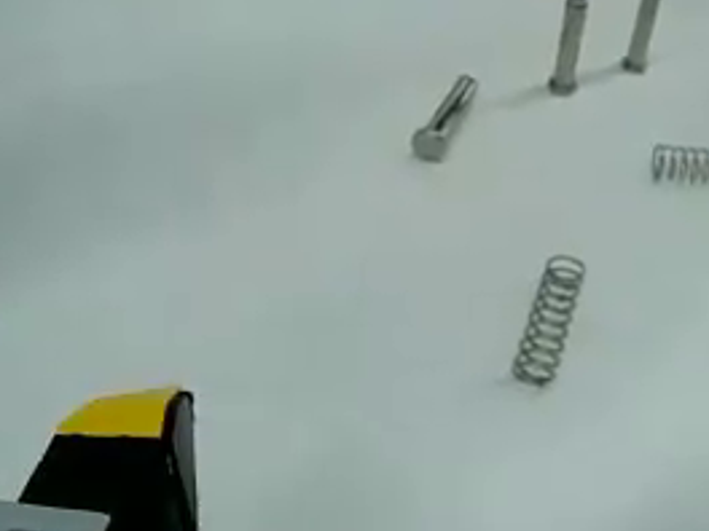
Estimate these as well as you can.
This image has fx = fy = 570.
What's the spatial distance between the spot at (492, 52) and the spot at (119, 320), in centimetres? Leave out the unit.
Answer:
25.7
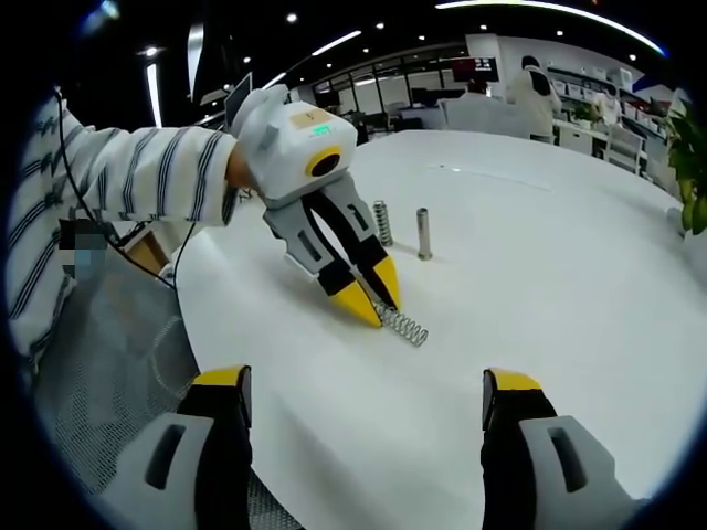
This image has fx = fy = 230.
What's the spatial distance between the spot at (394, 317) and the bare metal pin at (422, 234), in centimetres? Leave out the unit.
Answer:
9.4
